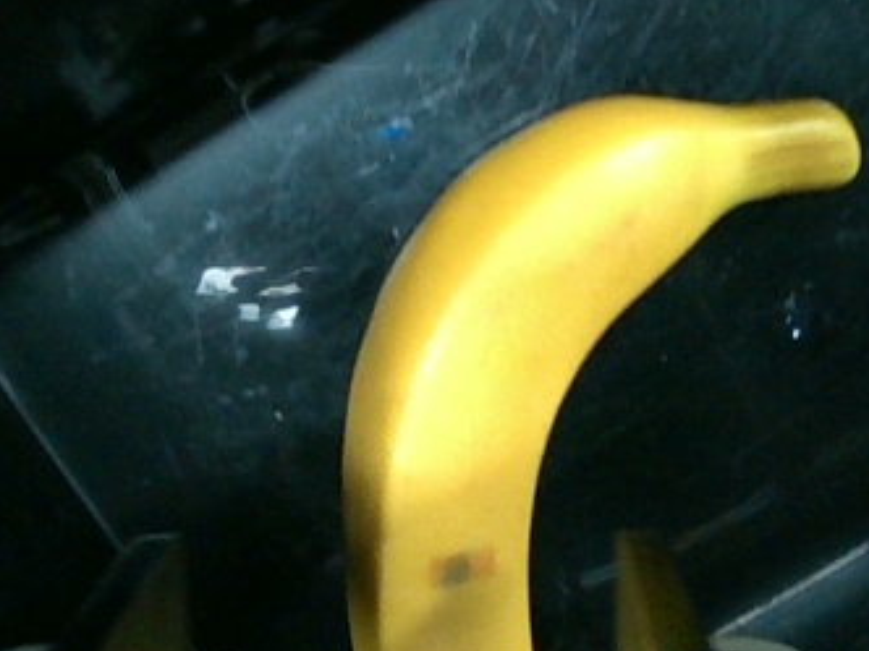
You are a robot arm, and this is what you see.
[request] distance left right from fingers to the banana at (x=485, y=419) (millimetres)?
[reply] 13 mm right, roughly.
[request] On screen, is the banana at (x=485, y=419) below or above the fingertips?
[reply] The banana at (x=485, y=419) appears above the fingertips in the picture.
